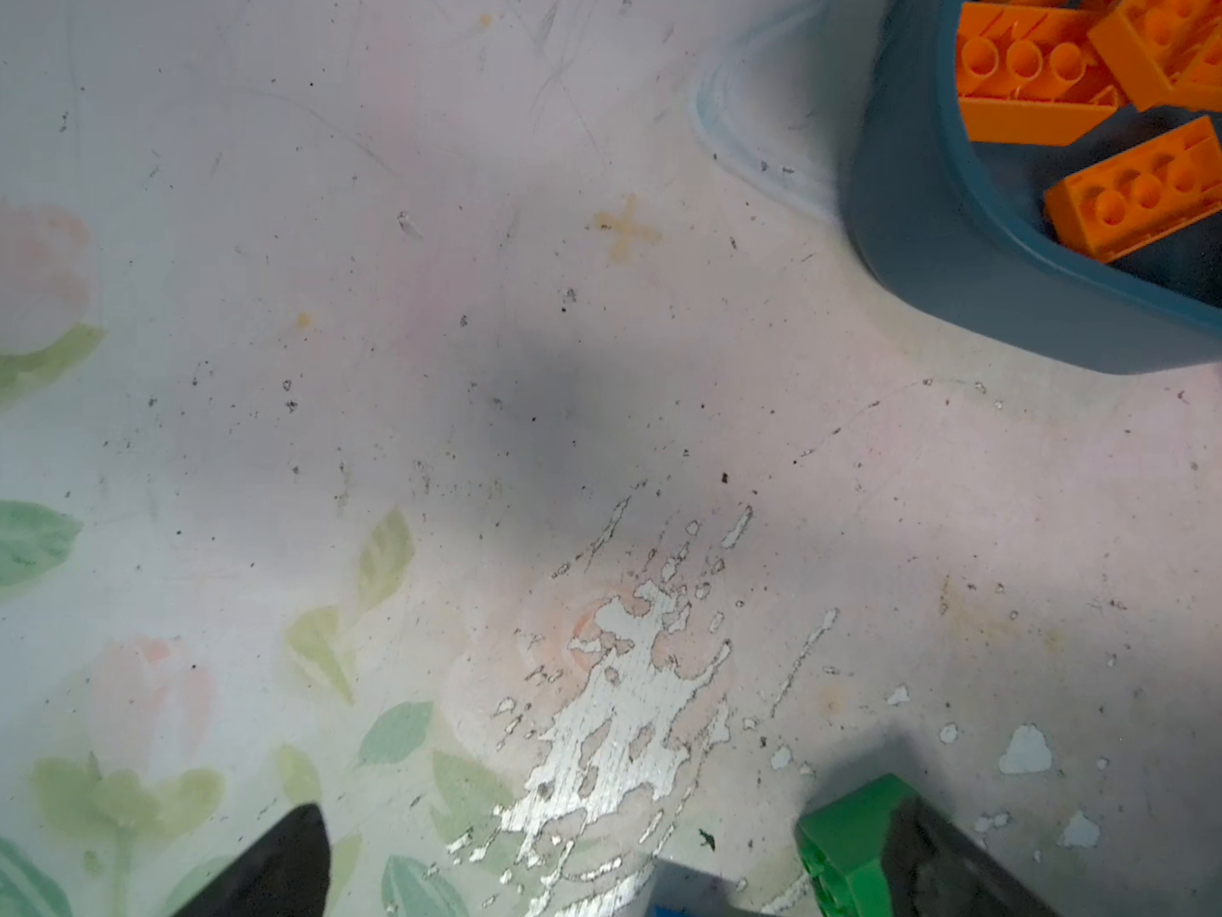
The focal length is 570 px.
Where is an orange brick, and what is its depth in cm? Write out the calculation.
Position in the image: (1160, 186)
Edge pixels: (1122, 153), (1160, 238)
Size in the image = sqrt((1160 - 1122)**2 + (238 - 153)**2) = 93 px
True size ~ 3.2 cm
Distance = focal length * true size / size in the image = 570 * 3.2 / 93 = 19.6 cm
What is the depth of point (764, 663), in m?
0.200
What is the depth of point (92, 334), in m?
0.176
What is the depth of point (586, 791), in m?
0.192
